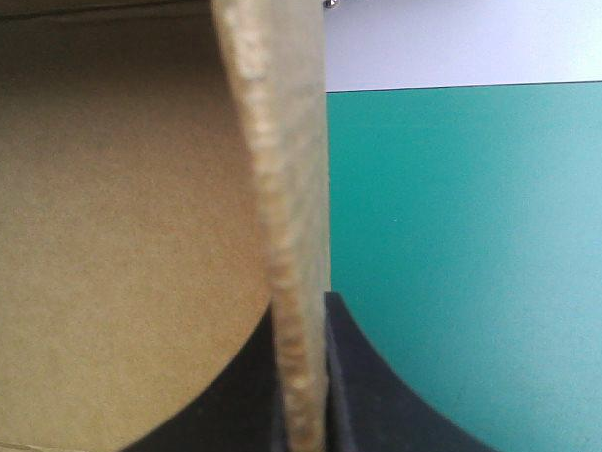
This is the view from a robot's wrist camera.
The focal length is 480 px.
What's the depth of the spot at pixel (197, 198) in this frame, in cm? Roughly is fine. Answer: 18 centimetres
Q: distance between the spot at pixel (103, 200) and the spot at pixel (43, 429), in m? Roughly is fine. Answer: 0.11 metres
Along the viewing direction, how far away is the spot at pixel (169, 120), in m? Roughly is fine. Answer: 0.18 metres
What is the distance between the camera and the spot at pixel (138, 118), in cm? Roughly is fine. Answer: 18 centimetres
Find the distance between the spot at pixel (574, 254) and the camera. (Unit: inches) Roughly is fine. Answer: 15 inches
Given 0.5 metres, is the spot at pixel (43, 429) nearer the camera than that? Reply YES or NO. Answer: YES
